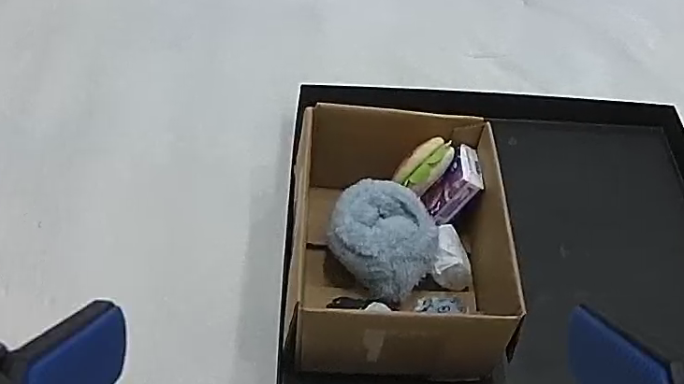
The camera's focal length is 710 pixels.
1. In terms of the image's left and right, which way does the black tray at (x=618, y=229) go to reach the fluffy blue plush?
Left
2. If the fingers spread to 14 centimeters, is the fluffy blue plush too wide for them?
No
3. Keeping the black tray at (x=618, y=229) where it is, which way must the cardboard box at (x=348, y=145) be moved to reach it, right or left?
Right
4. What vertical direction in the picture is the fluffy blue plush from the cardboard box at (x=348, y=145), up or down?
Down
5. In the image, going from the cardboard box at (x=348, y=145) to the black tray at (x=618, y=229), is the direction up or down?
Down
